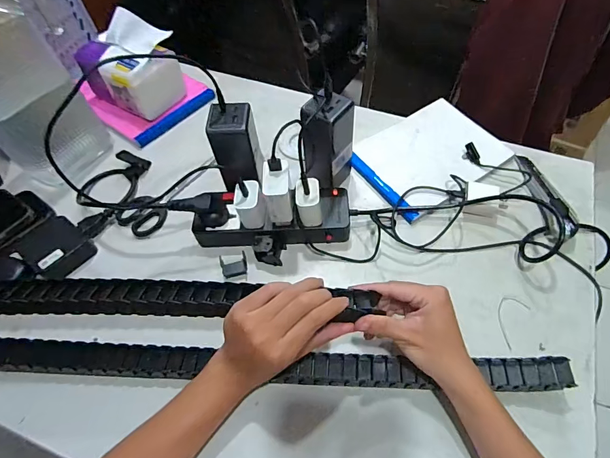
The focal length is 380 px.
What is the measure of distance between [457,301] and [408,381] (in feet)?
0.392

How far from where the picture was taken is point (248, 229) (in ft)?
1.600

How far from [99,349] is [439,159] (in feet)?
1.691

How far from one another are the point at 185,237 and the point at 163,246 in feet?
0.097

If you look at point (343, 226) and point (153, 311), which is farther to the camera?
point (343, 226)

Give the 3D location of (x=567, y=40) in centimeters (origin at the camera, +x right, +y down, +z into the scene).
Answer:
(47.5, -34.0, 64.1)

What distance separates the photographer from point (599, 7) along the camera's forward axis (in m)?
0.578

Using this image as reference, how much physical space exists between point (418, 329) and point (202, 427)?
0.709 feet

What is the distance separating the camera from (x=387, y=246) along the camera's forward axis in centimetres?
49.1

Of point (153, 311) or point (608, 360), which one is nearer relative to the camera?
point (153, 311)

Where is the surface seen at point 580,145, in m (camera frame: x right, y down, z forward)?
(1.197, -0.362, 1.530)

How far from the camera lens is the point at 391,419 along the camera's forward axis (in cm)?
37.5

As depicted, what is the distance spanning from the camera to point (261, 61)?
42.09 inches

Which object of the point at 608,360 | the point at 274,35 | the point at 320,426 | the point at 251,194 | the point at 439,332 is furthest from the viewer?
the point at 608,360

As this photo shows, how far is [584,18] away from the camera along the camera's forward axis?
0.603m

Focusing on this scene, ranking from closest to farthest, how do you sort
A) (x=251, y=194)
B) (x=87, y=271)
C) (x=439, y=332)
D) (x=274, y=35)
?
(x=439, y=332) < (x=251, y=194) < (x=87, y=271) < (x=274, y=35)

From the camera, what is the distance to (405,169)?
0.588 meters

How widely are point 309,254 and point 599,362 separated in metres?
1.264

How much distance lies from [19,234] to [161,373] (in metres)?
0.292

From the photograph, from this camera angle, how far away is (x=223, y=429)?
0.385 m

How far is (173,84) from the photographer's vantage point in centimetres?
65.8

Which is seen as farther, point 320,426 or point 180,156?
point 180,156

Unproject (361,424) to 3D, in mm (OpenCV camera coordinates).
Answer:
(58, 197, 376)
